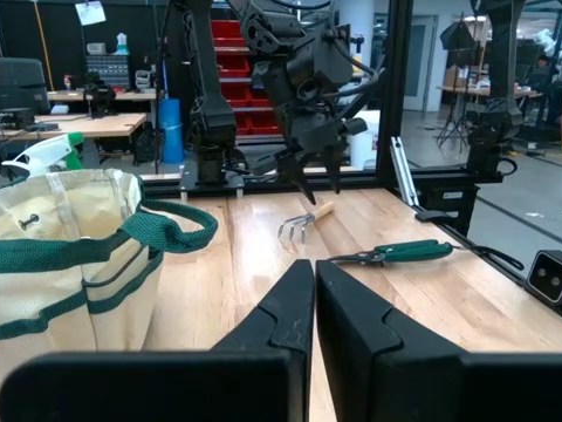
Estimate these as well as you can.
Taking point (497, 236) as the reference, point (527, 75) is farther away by 167 centimetres.
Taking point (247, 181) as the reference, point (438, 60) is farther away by 319 centimetres.
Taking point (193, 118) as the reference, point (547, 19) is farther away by 299 centimetres.
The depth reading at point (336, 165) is 57 centimetres.
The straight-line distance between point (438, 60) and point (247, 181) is 392 centimetres.
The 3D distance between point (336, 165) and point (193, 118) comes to 30 centimetres.
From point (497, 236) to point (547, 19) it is 284 centimetres.
